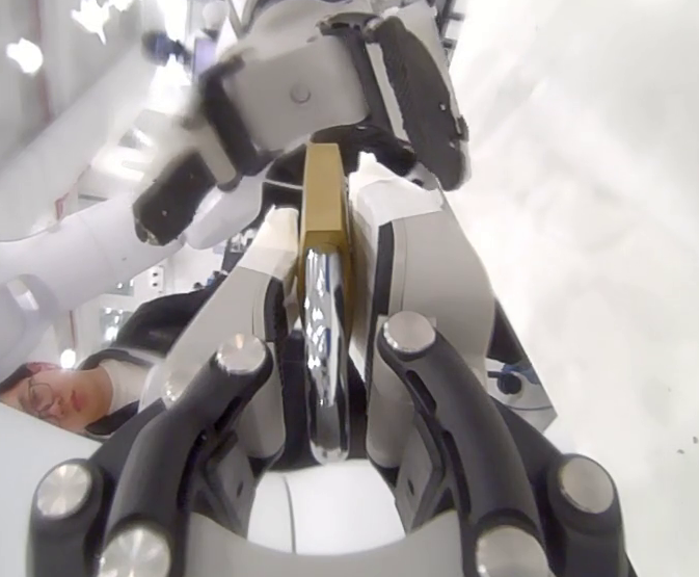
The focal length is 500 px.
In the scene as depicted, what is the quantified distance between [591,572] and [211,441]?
0.177 feet

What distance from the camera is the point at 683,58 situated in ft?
0.749

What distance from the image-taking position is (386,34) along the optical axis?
0.585 feet

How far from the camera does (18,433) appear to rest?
0.337 metres

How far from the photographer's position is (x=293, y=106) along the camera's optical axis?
0.203 m

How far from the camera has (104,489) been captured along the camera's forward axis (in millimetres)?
73

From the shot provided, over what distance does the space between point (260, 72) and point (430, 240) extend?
0.441 ft

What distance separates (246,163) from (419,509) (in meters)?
0.167

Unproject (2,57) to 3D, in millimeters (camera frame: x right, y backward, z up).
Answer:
(-3185, -4187, 2085)

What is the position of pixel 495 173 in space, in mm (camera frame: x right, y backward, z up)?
(124, -419, 97)

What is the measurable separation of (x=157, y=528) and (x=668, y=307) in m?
0.244

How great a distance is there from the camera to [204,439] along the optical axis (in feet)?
0.246

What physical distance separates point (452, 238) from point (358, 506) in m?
0.308

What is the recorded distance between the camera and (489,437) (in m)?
0.076

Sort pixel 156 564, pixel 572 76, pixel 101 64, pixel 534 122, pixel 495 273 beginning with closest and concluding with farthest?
1. pixel 156 564
2. pixel 572 76
3. pixel 534 122
4. pixel 495 273
5. pixel 101 64

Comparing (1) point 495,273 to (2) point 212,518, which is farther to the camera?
(1) point 495,273

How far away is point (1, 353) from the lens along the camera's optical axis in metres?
0.458

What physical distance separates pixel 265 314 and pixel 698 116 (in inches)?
9.10

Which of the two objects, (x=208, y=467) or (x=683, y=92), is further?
(x=683, y=92)

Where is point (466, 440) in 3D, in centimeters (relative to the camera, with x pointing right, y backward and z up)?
(1.7, -7.6, -2.2)

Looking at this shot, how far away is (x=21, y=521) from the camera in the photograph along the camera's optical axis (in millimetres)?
293

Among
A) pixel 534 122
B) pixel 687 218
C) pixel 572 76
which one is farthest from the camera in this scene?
pixel 534 122

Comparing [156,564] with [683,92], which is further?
[683,92]
